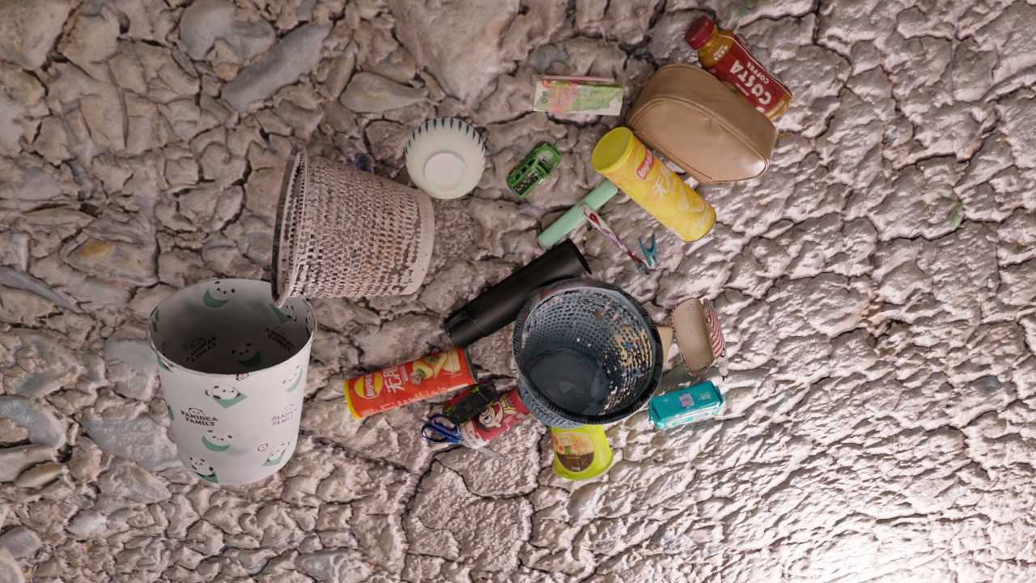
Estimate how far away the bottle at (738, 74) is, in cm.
102.6
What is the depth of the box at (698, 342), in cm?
125.7
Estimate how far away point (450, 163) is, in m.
1.022
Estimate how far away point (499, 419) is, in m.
1.284
